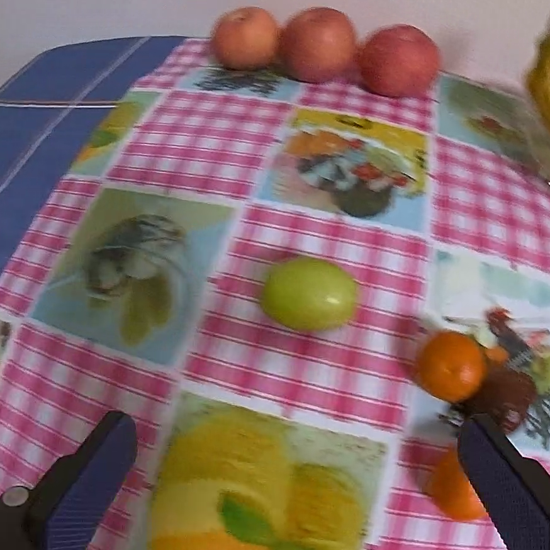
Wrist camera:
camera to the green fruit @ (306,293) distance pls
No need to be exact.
The green fruit @ (306,293) lies at roughly 19 cm from the camera.

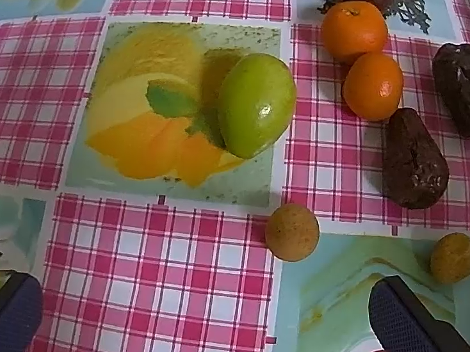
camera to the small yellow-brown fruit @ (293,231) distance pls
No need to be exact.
The small yellow-brown fruit @ (293,231) lies at roughly 17 cm from the camera.

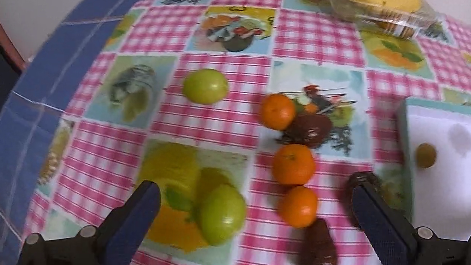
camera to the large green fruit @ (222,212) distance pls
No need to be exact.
The large green fruit @ (222,212) lies at roughly 17 cm from the camera.

